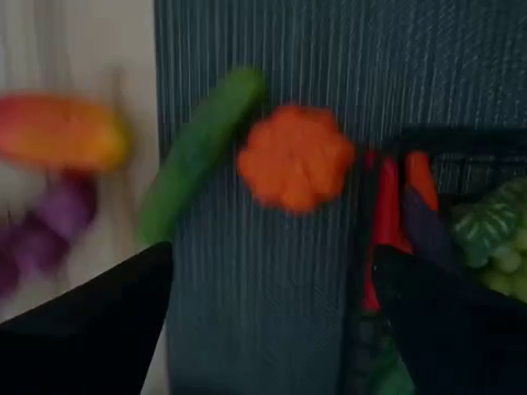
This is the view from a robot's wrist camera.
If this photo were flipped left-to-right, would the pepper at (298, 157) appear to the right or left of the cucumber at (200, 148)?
left
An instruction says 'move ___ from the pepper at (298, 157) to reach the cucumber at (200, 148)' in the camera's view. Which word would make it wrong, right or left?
right
